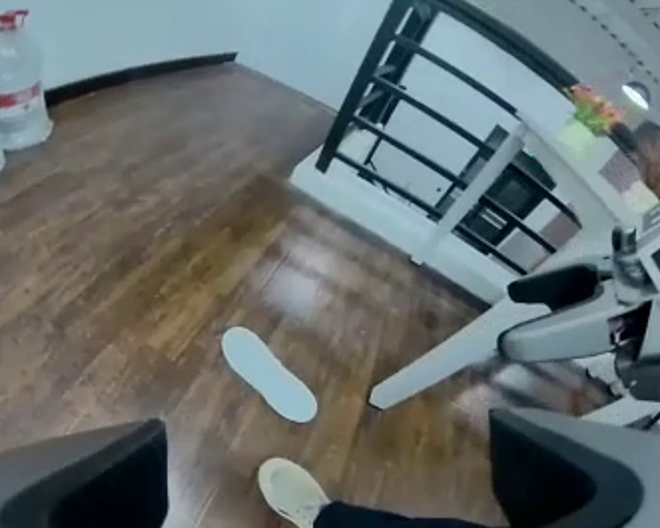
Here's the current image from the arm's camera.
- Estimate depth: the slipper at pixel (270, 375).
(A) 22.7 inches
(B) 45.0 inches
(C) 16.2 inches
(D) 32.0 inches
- D
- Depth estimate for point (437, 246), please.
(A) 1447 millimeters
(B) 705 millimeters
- A
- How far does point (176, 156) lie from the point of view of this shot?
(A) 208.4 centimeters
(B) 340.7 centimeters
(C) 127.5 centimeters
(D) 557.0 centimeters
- C
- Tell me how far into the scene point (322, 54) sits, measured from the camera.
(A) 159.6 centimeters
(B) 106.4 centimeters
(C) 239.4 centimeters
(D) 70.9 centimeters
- C
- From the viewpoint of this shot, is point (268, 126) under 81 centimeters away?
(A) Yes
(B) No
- B
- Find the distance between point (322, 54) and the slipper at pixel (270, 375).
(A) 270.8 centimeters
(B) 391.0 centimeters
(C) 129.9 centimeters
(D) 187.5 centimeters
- A
